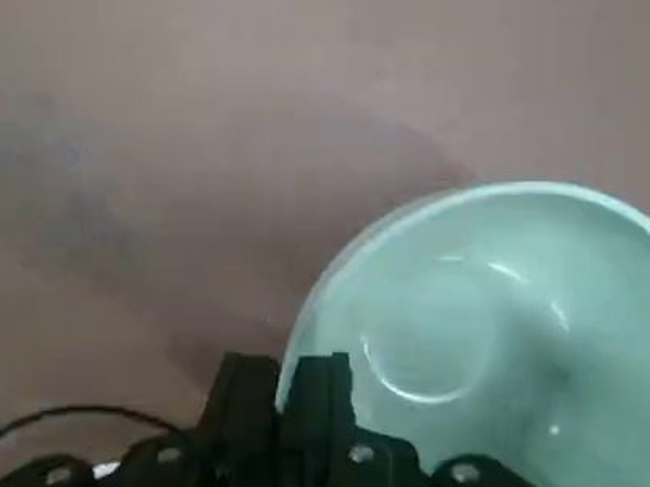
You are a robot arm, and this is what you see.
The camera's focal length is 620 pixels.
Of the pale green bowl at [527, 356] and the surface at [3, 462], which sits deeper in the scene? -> surface at [3, 462]
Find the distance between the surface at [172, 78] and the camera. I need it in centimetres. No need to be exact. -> 23
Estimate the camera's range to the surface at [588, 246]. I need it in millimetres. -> 155
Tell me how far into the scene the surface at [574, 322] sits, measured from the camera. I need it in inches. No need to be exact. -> 7
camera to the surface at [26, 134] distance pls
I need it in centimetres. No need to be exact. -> 23
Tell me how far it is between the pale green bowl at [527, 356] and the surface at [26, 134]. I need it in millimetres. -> 197
